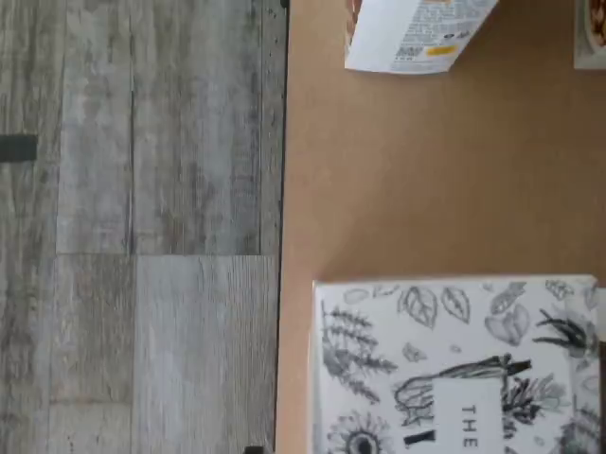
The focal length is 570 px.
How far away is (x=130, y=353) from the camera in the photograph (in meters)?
0.378

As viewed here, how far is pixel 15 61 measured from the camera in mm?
392

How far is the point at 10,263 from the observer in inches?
15.00

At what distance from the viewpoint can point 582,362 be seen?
0.126m

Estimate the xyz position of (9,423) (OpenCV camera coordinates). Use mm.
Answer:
(-196, 121, 373)

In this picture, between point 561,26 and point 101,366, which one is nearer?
point 561,26

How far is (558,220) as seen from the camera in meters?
0.313

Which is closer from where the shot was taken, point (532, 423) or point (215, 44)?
point (532, 423)

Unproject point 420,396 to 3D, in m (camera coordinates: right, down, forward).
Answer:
(0.024, 0.035, 0.124)

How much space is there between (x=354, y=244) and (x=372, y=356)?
7.38 inches

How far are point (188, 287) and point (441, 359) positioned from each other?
11.04 inches

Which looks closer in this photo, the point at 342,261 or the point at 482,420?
the point at 482,420

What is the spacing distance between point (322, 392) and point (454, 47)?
0.696 ft

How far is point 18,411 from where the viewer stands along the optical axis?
373 millimetres

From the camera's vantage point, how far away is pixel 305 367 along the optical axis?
0.304 meters

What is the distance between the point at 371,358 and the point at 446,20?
17.8 cm

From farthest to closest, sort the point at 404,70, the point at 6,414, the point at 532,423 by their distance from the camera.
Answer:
the point at 6,414, the point at 404,70, the point at 532,423

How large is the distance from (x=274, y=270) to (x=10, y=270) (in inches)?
6.84

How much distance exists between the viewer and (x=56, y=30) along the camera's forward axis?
0.395 metres

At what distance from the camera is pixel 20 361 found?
37.6cm

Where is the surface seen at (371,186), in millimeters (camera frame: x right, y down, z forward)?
(33, -28, 314)

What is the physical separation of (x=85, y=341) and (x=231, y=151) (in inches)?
6.25

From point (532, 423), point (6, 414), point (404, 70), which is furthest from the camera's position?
point (6, 414)
